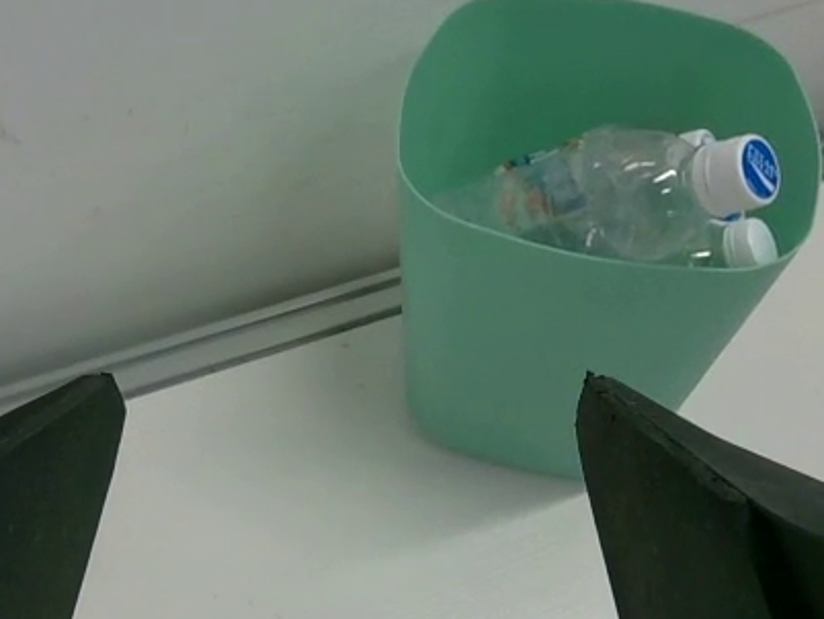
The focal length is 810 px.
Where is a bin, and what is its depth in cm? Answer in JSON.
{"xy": [525, 68], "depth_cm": 53.1}
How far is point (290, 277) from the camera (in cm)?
69.9
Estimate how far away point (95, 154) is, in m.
0.541
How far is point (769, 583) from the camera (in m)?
0.078
